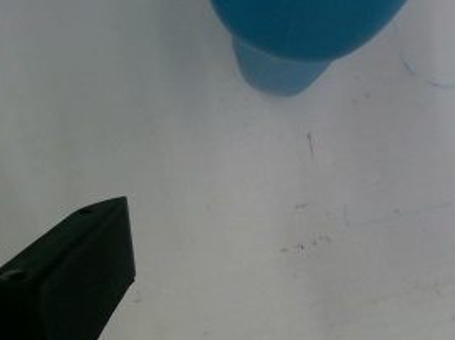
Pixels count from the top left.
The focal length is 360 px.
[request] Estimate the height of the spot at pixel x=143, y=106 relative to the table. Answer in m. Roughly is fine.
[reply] 0.00
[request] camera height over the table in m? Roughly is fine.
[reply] 0.23
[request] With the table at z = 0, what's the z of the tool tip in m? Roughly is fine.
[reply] 0.12
